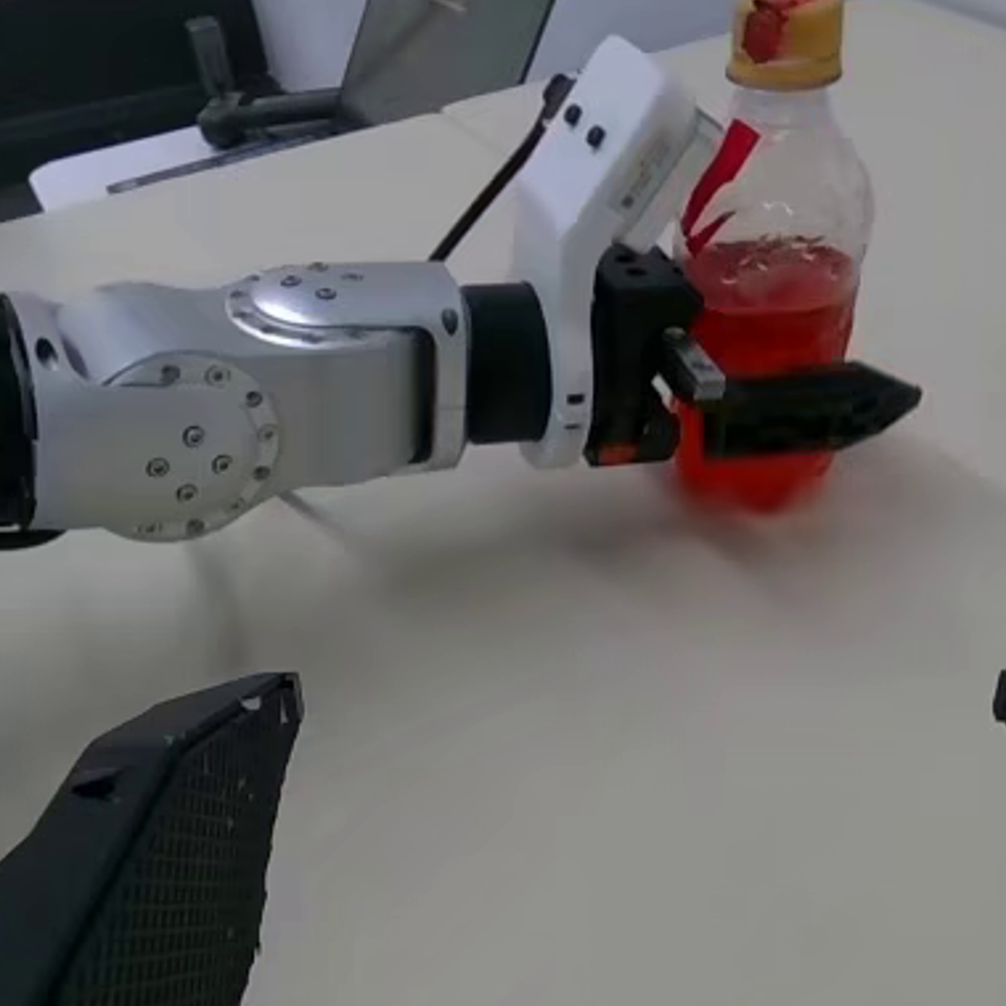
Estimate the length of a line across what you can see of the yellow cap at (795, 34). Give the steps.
Actual size ≈ 2.8 cm
Edge pixels: (734, 34), (840, 34)
Size in the image = 840 − 734 = 106 px
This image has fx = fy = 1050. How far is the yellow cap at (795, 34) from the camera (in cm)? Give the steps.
Distance from the camera = focal length × actual size ÷ size in the image = 1050 × 2.8 ÷ 106 = 27.7 cm
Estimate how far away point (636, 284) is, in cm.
29.3
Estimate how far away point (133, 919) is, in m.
0.067
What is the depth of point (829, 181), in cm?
29.8
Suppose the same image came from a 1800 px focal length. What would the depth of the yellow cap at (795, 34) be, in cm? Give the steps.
Distance from the camera = focal length × actual size ÷ size in the image = 1800 × 2.8 ÷ 106 = 47.5 cm
